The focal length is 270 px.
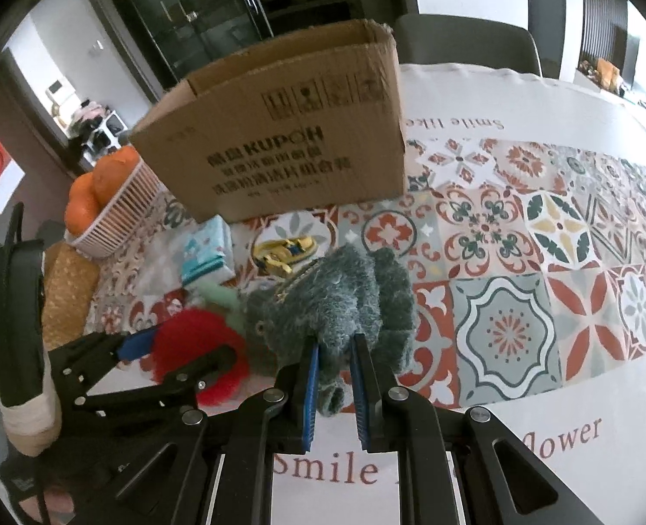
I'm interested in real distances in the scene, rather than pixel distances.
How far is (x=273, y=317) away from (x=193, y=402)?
0.067 metres

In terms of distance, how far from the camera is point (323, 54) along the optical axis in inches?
5.15

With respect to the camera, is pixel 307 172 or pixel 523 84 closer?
pixel 307 172

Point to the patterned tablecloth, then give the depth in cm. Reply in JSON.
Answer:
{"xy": [525, 244], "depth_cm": 19.2}

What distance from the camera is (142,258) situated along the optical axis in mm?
322

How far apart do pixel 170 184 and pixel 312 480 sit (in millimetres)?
289

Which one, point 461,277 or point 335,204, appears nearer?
point 461,277

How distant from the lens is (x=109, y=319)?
0.942 feet

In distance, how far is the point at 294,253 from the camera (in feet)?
0.765

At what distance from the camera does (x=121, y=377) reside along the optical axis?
234 mm

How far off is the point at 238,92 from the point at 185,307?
208 millimetres

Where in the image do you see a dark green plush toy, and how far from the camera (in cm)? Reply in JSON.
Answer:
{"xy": [329, 304], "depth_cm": 12.3}

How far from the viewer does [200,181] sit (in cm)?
23.0

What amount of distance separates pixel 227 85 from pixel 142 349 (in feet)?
0.648

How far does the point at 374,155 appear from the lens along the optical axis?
8.03 inches

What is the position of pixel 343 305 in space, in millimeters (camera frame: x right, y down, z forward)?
(10, 20, 125)

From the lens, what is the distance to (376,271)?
0.511 feet

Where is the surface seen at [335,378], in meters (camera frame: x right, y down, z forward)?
(0.006, 0.055, 0.119)

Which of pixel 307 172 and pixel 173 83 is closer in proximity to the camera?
pixel 307 172
